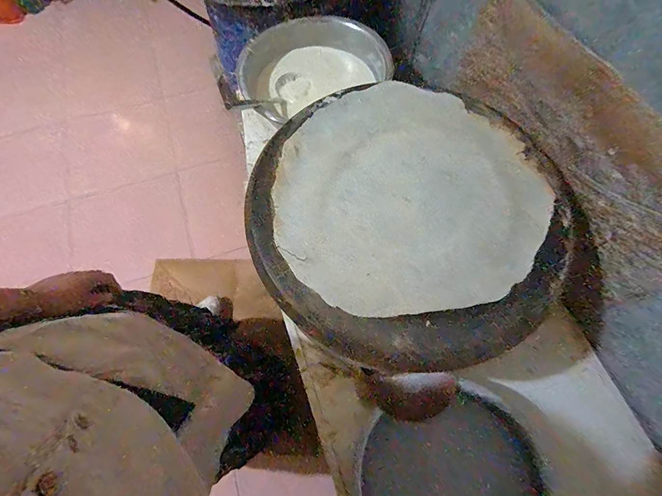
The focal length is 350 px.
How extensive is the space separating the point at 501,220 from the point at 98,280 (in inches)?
25.93

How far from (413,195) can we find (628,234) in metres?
0.378

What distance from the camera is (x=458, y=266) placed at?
0.513 meters

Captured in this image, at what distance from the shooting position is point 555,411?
27.19 inches

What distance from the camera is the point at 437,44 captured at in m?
0.894

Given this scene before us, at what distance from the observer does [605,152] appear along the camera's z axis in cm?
59.5

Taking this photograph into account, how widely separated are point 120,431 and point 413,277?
389mm

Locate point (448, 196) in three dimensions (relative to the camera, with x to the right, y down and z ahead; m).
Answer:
(0.198, -0.086, 0.580)

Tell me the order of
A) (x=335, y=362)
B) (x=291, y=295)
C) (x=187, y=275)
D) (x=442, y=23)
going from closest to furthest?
(x=291, y=295)
(x=335, y=362)
(x=442, y=23)
(x=187, y=275)

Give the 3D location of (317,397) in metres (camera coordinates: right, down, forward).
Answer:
(-0.027, 0.309, 0.712)

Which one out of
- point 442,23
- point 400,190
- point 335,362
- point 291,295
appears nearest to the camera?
point 291,295

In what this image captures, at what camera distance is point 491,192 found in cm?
56.8

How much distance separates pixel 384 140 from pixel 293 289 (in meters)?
0.319

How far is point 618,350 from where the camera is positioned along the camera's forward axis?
0.676 metres

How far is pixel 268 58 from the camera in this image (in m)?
0.965

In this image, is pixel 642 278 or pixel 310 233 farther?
pixel 642 278

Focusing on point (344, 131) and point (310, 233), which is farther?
point (344, 131)

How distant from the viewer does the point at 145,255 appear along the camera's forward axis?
1456 millimetres

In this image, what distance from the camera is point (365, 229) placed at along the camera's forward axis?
22.05 inches

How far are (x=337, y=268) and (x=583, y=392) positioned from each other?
1.844ft

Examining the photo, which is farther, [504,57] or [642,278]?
[504,57]

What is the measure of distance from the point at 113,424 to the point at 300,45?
98.4cm

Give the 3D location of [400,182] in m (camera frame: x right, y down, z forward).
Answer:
(0.120, -0.114, 0.597)
